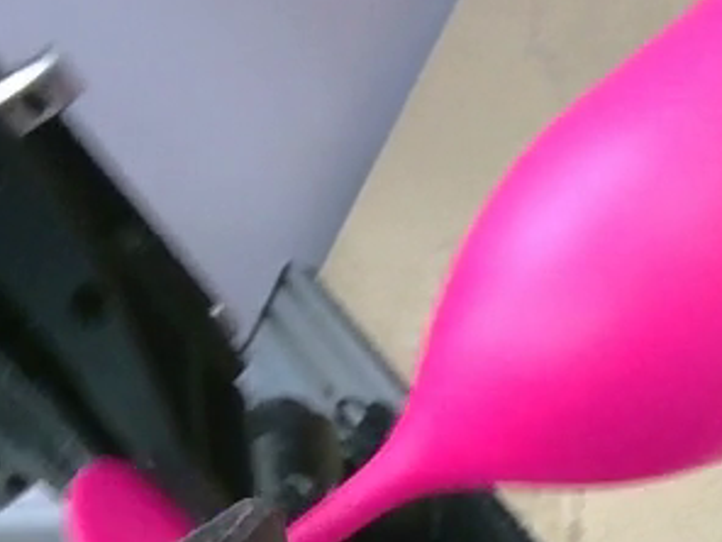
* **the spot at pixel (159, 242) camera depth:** 274 mm
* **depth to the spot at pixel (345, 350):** 776 mm
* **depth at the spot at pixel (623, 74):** 199 mm
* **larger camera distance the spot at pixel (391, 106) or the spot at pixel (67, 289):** the spot at pixel (391, 106)
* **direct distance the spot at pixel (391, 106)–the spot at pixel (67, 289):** 618 mm
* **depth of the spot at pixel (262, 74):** 795 mm
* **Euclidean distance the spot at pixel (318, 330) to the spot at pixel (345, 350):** 44 mm
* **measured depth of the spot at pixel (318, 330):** 813 mm
